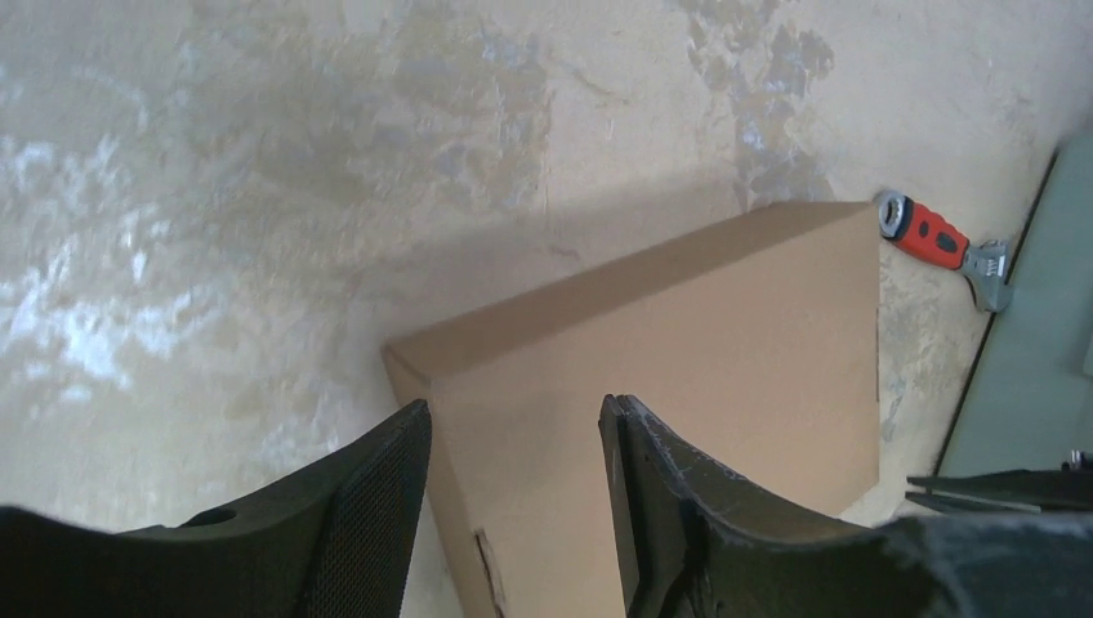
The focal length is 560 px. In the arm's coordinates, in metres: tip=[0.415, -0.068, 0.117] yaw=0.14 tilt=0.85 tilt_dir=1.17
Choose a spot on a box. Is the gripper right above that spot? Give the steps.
Box: at (718, 325)
Spot straight below the gripper: (456, 365)
Gap right in the image ≈ 0.120 m
Gap up in the image ≈ 0.006 m
Image right, in the arm's axes = (cos(yaw), sin(yaw)) = (cos(0.14), sin(0.14)) = (0.990, 0.140)
Image up, in the arm's axes = (-sin(yaw), cos(yaw)) = (-0.140, 0.990)
Move = gap right × image right + gap up × image up = 0.120 × (0.990, 0.140) + 0.006 × (-0.140, 0.990) = (0.118, 0.023) m
Target = tip + move = (0.415, -0.068) + (0.118, 0.023) = (0.533, -0.045) m
Length of the move = √(0.118² + 0.023²) = 0.120 m
Lined up (within 0.02 m)? 0.120 ≥ 0.02, so no
